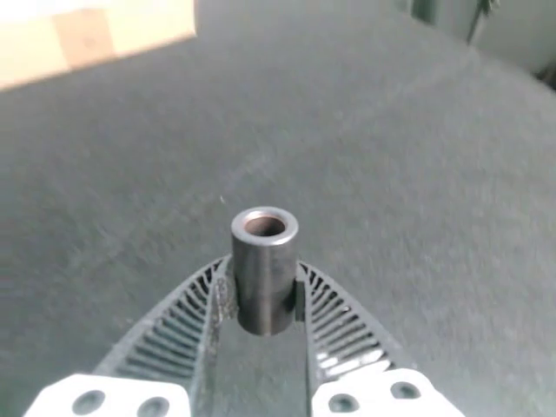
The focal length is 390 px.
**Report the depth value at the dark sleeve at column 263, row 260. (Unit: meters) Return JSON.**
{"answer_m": 0.115}

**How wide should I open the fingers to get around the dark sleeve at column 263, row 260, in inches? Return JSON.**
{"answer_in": 0.8}

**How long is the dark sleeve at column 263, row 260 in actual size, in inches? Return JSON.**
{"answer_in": 1.7}

